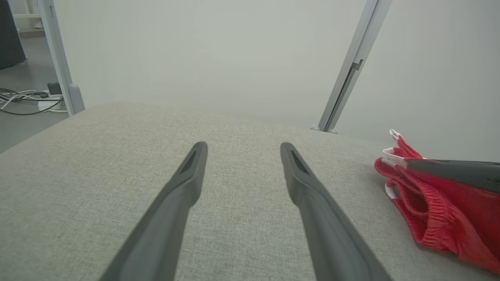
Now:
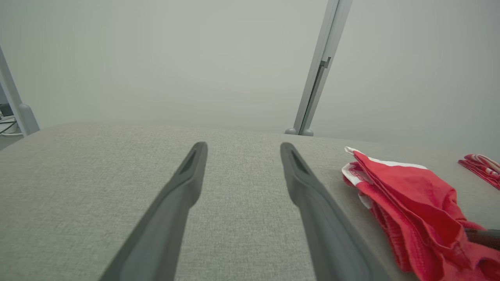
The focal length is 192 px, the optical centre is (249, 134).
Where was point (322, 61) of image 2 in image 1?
[353, 63]
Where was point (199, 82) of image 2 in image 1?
[232, 74]
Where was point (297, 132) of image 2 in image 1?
[321, 130]
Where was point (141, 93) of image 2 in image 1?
[178, 81]
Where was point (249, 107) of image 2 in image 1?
[277, 102]
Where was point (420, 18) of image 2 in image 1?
[461, 25]
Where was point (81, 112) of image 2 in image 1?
[123, 95]
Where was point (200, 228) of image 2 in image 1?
[240, 194]
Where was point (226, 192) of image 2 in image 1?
[261, 170]
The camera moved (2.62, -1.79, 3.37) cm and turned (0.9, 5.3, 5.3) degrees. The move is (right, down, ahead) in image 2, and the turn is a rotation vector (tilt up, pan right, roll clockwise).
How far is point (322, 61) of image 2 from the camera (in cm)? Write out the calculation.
Same point in image 1: (353, 63)
Lens distortion: small
Corrected for the turn = (353, 63) rotated by (-0.9, -5.3, -5.3) degrees = (324, 61)
Disparity in x = 324 - 322 = 2 px, too small to triangulate
Estimated depth ~ 62.4 cm
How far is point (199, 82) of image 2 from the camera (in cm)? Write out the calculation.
Same point in image 1: (232, 74)
Lens distortion: small
Corrected for the turn = (232, 74) rotated by (-0.9, -5.3, -5.3) degrees = (209, 79)
Disparity in x = 209 - 199 = 10 px
Pixels from centre = 209 - 249 = -40 px
Depth = (focal length * move right - pixels from centre * move ahead) / disparity = (192 * 2.62 - (-40) * 3.37) / 10 = (503.04 - (-134.8)) / 10 = 637.84 / 10 = 63.8 cm
